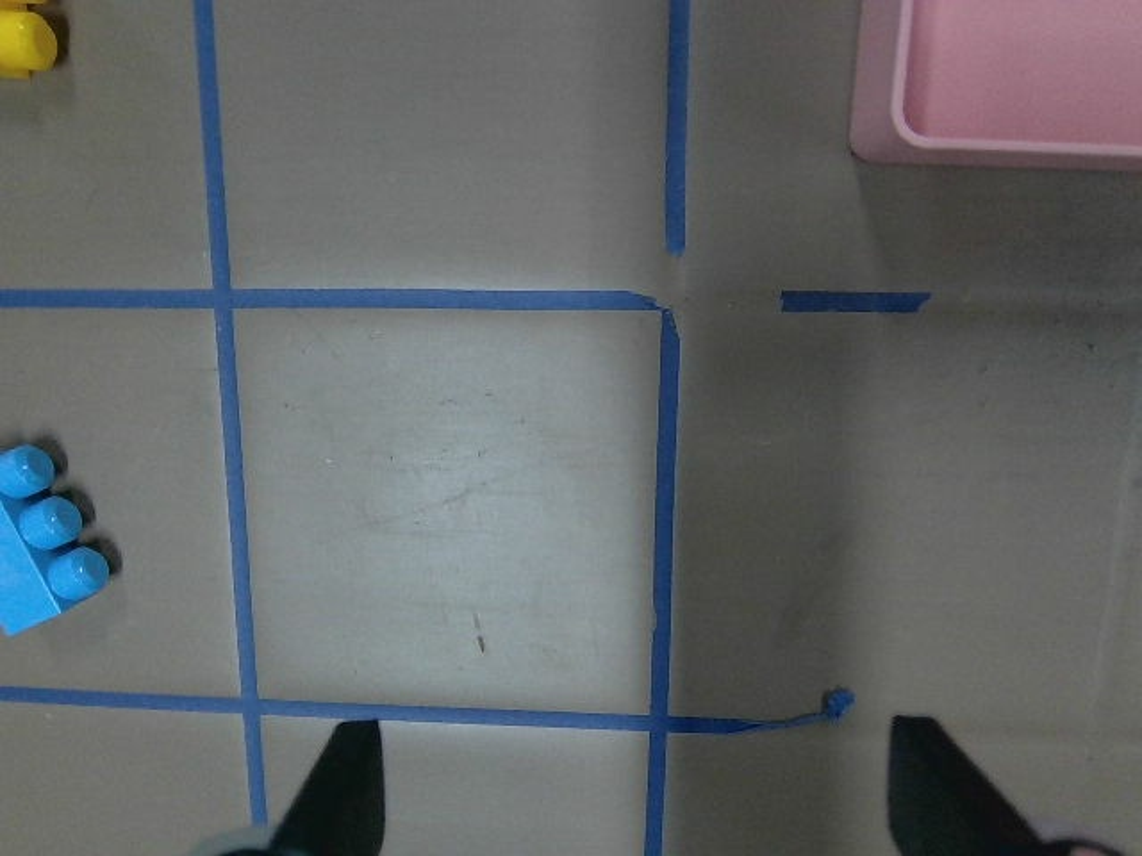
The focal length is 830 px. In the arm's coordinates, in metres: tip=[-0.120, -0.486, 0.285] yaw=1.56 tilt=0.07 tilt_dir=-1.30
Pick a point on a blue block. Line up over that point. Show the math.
Blue block: at (40, 560)
Spot straight below the gripper: (637, 467)
Error right in the picture ≈ -0.326 m
Error up in the picture ≈ -0.047 m
Picture right, in the arm's axes = (cos(yaw), sin(yaw)) = (cos(1.56), sin(1.56)) = (0.011, 1.000)
Picture up, in the arm's axes = (-sin(yaw), cos(yaw)) = (-1.000, 0.011)
Move = error right × picture right + error up × picture up = -0.326 × (0.011, 1.000) + (-0.047) × (-1.000, 0.011) = (0.043, -0.327) m
Target = tip + move = (-0.120, -0.486) + (0.043, -0.327) = (-0.077, -0.813) m
Length of the move = √(0.043² + (-0.327)²) = 0.330 m
Lined up before the move (within 0.02 m)? 0.330 ≥ 0.02, so no
